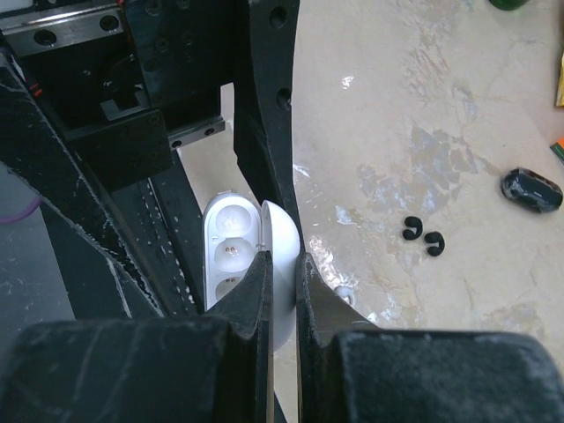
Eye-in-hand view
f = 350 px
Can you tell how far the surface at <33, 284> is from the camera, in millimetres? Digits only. 338
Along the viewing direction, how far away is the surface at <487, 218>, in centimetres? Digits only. 39.4
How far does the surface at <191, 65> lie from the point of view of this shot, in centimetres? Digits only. 14.1
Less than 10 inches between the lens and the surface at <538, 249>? No.
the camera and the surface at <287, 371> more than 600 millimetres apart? No.
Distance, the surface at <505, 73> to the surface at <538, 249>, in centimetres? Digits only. 22.2
